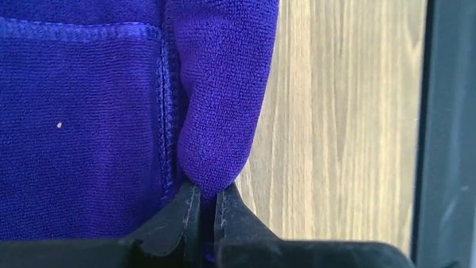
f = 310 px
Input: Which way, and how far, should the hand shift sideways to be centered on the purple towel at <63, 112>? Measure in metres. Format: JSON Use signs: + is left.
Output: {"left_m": 0.056}
